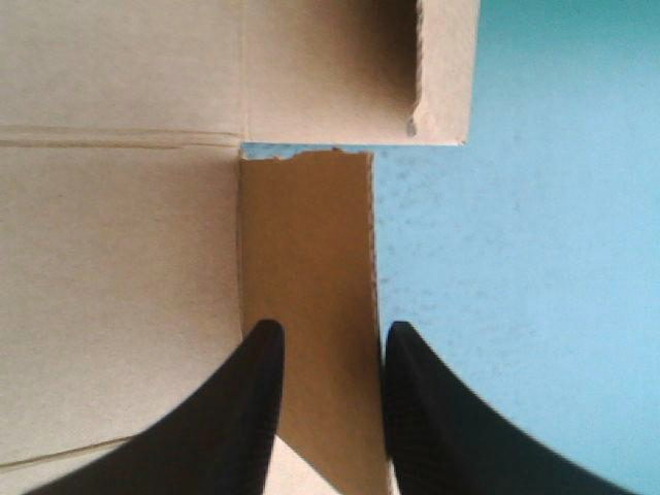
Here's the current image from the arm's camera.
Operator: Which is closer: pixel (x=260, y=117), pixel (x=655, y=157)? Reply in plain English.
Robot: Between pixel (x=260, y=117) and pixel (x=655, y=157), the one that comes first in depth is pixel (x=260, y=117).
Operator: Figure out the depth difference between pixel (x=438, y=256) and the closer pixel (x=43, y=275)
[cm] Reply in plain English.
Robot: Compared with pixel (x=43, y=275), pixel (x=438, y=256) is farther from the lens by 7.7 centimeters.
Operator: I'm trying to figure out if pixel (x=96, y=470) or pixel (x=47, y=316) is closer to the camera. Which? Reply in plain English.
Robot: In the depth comparison of pixel (x=96, y=470) and pixel (x=47, y=316), the closer one is pixel (x=96, y=470).
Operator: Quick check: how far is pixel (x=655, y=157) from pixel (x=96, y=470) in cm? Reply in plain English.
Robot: The 3D distance between pixel (x=655, y=157) and pixel (x=96, y=470) comes to 33.1 centimeters.
